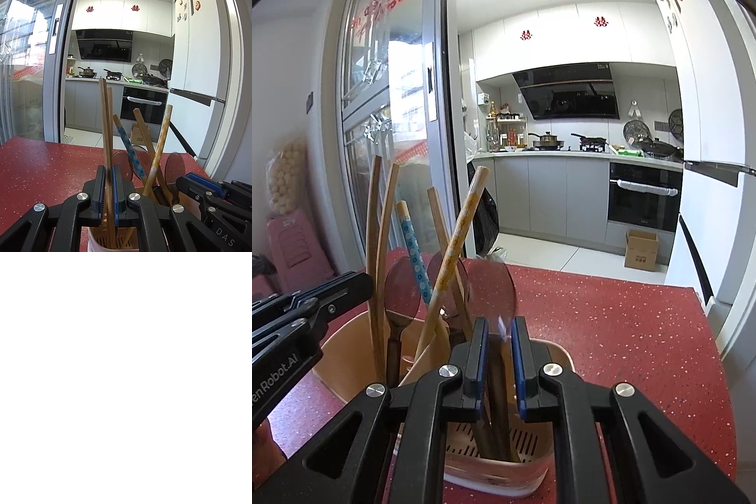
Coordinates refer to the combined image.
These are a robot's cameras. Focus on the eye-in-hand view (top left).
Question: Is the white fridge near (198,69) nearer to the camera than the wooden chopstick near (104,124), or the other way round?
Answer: The wooden chopstick.

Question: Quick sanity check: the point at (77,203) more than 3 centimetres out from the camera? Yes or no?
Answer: Yes.

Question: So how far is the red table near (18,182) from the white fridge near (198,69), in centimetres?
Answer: 90.8 centimetres.

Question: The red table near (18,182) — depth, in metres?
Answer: 0.241 metres.

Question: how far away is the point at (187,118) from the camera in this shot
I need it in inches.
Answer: 30.7 inches.

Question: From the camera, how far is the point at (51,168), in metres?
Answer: 0.328 metres.

